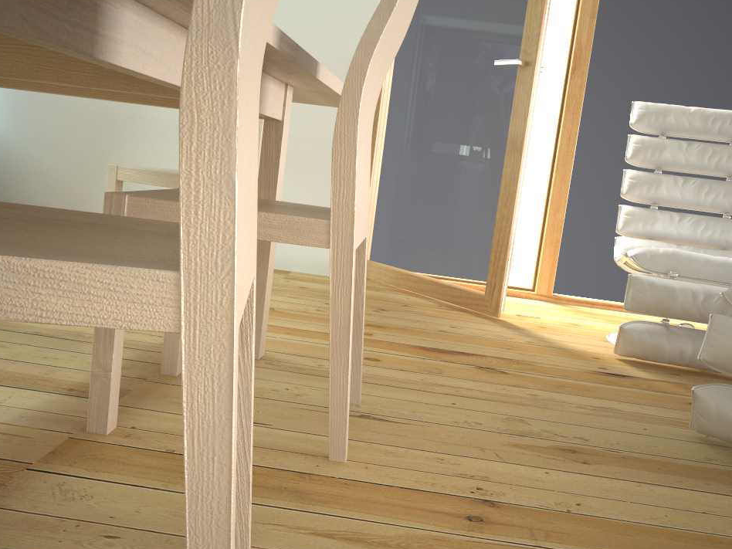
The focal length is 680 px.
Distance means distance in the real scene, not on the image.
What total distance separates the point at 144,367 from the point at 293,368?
368 mm

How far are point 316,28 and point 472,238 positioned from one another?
1234 mm

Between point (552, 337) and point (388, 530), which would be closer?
point (388, 530)

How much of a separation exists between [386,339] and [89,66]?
3.99 ft

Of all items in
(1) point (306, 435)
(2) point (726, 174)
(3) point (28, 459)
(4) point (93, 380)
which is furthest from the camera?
(2) point (726, 174)

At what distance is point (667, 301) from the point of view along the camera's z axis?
220cm

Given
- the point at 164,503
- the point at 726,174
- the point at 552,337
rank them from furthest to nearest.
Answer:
the point at 726,174, the point at 552,337, the point at 164,503

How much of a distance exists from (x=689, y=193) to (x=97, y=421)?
2422mm

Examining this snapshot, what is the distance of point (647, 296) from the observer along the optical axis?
2216 millimetres

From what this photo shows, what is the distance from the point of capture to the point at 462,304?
285cm

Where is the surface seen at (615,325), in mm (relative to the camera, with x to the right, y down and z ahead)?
(1081, 220, 2959)

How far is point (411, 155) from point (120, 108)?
142cm

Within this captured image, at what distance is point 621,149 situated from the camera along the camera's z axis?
10.7 ft

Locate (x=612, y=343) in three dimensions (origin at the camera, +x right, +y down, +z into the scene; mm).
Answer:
(932, 259, 2585)

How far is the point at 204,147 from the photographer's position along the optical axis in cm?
52

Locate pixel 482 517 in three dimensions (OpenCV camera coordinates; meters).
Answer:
(0.19, 0.39, 1.12)

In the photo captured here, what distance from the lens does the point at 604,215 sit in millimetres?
3304

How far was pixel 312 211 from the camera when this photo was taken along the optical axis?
53.1 inches

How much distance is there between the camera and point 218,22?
509mm

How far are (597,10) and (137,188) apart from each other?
2340 mm

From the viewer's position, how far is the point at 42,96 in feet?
10.8

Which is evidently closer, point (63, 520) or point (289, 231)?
point (63, 520)

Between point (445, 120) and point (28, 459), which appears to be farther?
point (445, 120)
